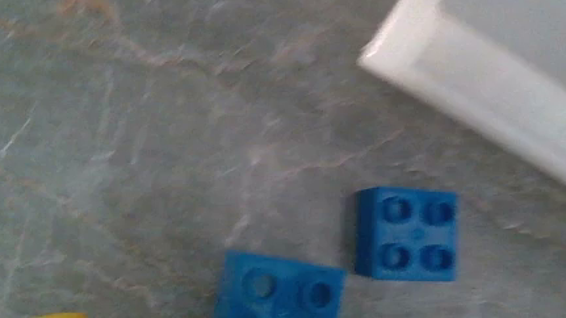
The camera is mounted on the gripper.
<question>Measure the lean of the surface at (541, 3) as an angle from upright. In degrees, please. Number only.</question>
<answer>90</answer>
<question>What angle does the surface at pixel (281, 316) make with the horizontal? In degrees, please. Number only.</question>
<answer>7</answer>
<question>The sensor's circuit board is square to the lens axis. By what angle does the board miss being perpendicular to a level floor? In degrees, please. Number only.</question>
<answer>76</answer>
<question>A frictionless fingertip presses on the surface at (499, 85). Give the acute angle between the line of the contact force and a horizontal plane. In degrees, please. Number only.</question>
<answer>50</answer>
